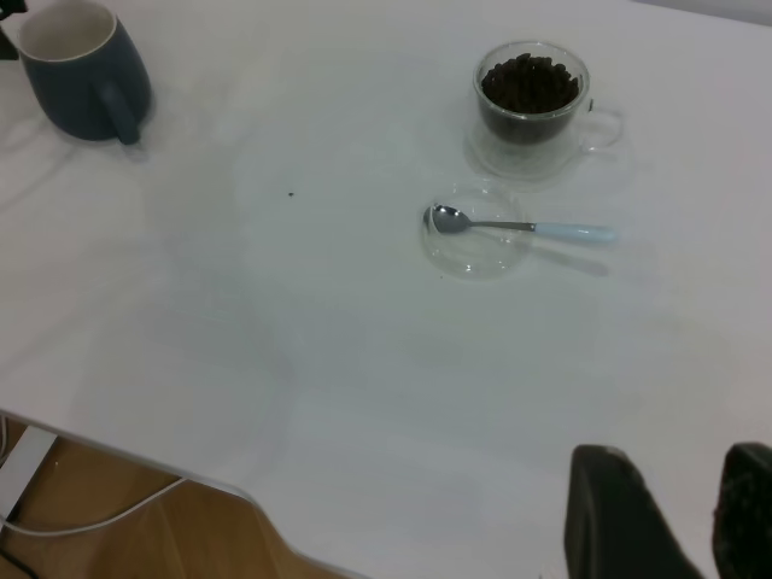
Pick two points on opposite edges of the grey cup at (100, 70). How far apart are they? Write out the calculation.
Actual size ≈ 9.0 cm
Opposite edges: (36, 98), (138, 54)
Size in pixels = √((138 - 36)² + (98 - 54)²) = 111 px
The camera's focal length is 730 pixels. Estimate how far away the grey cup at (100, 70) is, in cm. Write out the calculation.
Distance = focal length × actual size / size in pixels = 730 × 9.0 / 111 = 59.2 cm
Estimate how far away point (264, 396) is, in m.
0.51
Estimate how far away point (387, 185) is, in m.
0.60
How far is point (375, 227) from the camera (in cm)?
57.9
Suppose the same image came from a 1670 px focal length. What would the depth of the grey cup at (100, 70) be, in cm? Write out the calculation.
Distance = focal length × actual size / size in pixels = 1670 × 9.0 / 111 = 135.4 cm
